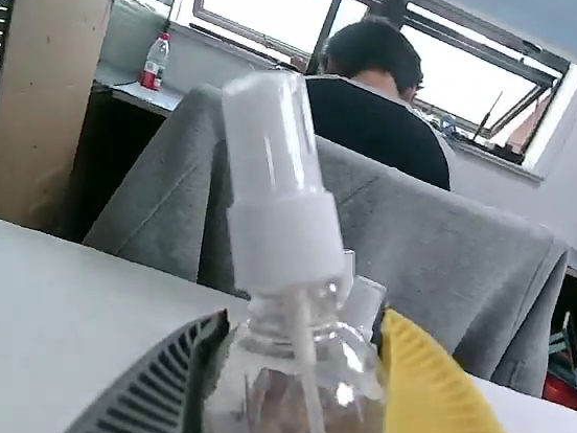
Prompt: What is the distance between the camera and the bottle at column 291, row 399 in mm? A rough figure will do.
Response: Approximately 121mm.

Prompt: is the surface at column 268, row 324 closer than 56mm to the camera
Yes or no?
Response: No.

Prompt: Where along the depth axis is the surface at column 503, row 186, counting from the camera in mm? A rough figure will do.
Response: Approximately 2459mm.

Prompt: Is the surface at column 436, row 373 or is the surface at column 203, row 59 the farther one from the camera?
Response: The surface at column 203, row 59.

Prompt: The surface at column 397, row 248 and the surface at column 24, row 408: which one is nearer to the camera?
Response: The surface at column 24, row 408.

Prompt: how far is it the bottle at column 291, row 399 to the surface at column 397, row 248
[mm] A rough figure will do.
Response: Approximately 424mm.

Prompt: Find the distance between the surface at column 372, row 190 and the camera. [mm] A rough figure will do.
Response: Approximately 500mm.

